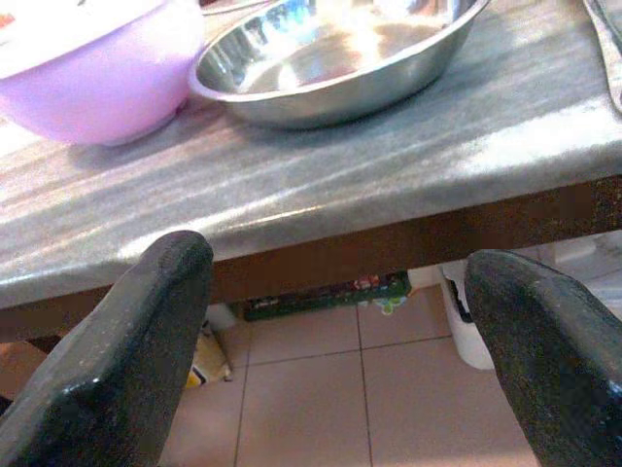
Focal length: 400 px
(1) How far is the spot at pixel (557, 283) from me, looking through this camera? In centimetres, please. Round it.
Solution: 7cm
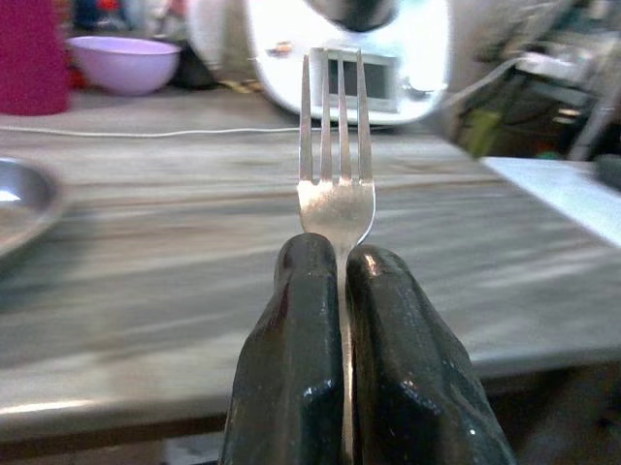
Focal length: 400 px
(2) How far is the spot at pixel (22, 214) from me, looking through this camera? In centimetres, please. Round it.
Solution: 24cm
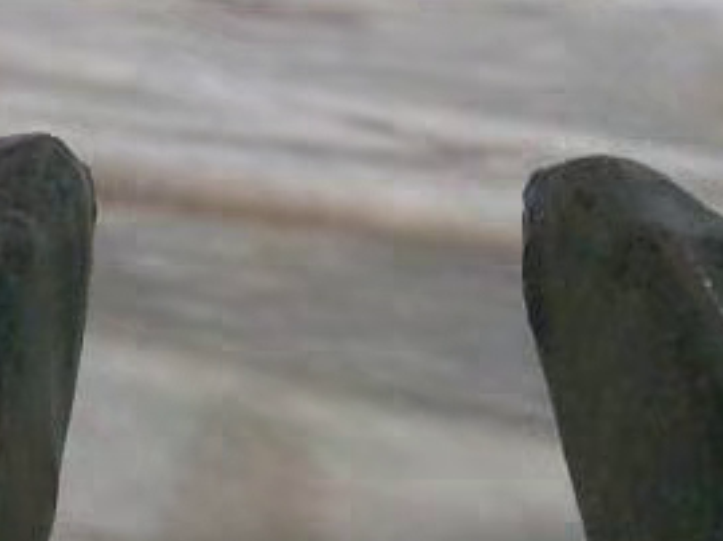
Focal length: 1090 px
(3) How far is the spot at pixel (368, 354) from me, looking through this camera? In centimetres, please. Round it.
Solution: 17cm
